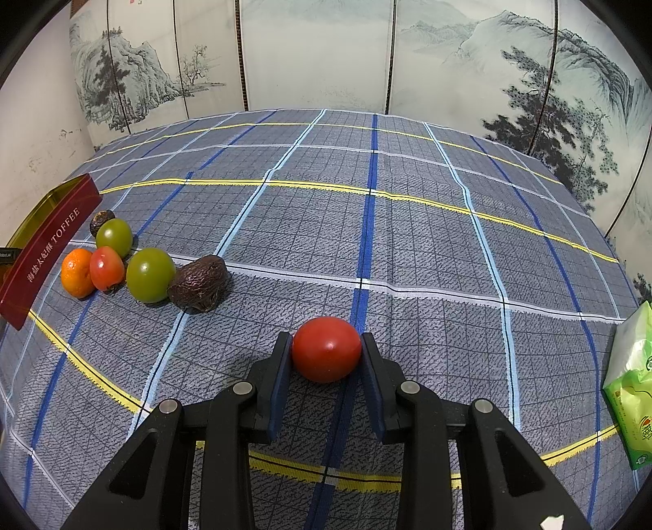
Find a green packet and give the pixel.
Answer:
[630,387]

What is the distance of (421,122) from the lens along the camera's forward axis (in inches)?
16.45

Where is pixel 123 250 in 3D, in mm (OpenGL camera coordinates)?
(-171, 22, -164)

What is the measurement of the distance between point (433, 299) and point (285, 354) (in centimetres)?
9.8

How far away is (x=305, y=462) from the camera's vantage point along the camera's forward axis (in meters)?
0.09

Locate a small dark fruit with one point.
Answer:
(101, 219)

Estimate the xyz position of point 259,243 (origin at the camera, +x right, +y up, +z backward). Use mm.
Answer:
(-47, 25, -180)

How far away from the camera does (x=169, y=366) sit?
0.386 ft

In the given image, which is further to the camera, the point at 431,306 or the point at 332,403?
the point at 431,306

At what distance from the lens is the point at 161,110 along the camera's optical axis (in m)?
0.90

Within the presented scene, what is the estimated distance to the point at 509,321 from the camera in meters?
0.13

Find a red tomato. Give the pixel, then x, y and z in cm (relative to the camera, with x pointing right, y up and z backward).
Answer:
[326,349], at (0.1, -3.0, -10.1)

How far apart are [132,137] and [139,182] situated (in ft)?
1.53

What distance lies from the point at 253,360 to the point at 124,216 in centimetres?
24.2

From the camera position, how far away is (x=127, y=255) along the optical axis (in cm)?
17.3

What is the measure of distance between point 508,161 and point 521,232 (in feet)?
0.84

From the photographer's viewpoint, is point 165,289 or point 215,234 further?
point 215,234

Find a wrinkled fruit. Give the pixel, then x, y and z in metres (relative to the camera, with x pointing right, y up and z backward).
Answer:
(199, 282), at (-0.068, -0.003, -0.124)

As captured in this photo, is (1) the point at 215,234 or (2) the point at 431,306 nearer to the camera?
(2) the point at 431,306

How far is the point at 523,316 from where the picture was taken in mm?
135

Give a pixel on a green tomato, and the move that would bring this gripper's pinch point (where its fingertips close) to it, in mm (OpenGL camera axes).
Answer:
(150, 274), offset (-106, 38, 4)

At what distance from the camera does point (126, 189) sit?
25.9 centimetres
